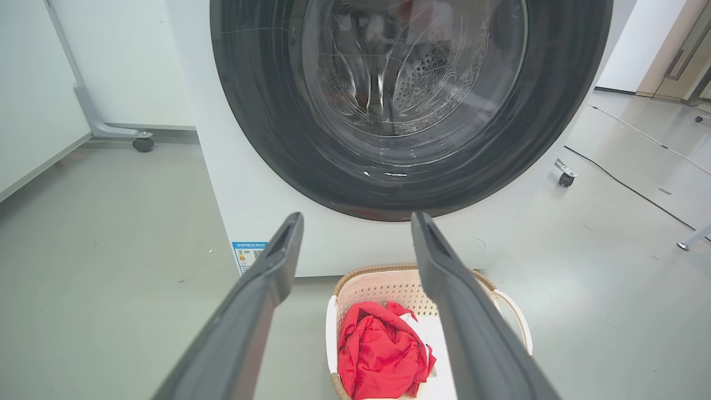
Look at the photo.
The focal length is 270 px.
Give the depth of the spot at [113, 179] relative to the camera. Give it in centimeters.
Close to 85.6 cm.
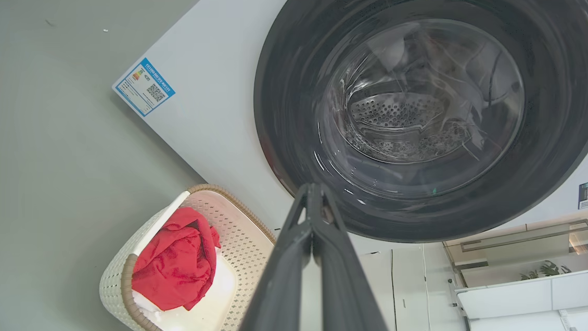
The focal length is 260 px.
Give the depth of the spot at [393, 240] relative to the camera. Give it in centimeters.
Close to 49.8 cm.
